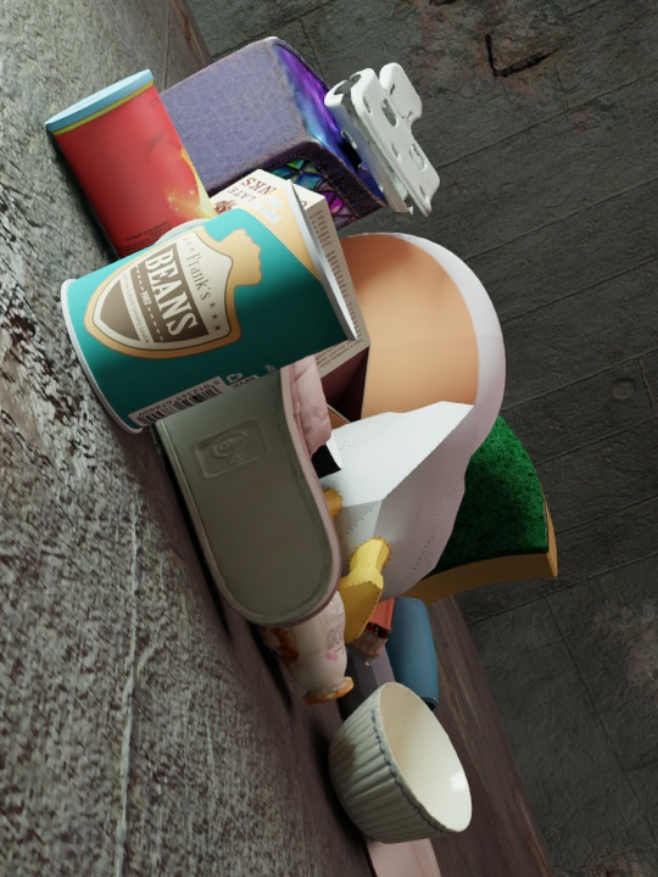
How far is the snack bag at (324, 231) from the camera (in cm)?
91.1
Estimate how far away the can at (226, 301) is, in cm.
65.7
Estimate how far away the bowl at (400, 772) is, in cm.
82.0
